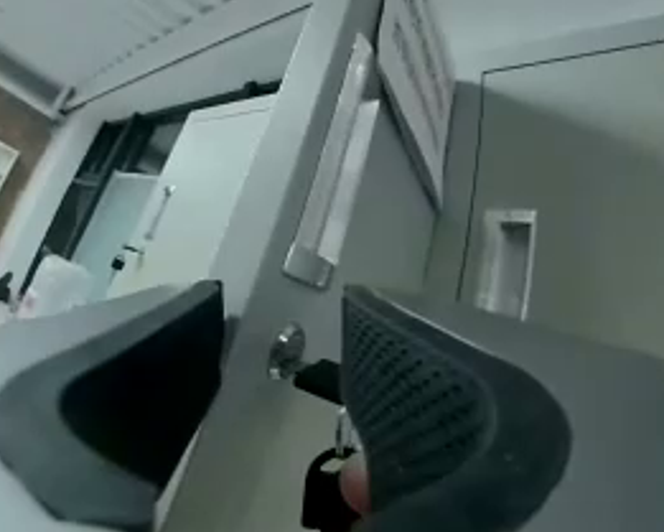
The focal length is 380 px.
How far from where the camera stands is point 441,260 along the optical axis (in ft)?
1.12

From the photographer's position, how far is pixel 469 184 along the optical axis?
1.112ft

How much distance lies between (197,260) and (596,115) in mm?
512

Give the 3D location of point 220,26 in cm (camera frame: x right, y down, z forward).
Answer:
(-59.9, -123.9, 171.1)

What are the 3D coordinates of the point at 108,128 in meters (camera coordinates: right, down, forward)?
(-2.349, -1.284, 3.447)

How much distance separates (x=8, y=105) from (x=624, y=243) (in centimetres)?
520.7

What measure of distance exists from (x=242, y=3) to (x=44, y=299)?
5.689ft

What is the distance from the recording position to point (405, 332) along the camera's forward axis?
88 mm

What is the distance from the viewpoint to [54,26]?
89.86 inches

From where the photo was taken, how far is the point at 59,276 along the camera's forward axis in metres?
1.59

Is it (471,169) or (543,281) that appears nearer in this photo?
(543,281)

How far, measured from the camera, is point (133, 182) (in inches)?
103.61

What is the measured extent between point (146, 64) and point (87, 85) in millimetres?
1597

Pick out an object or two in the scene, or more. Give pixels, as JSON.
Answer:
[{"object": "locker door", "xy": [253, 444]}, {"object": "key", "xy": [324, 484]}]

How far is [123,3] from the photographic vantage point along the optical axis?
1.84 m

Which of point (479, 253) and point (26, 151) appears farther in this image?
point (26, 151)

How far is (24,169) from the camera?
3.62 meters

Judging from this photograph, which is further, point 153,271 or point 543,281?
point 153,271
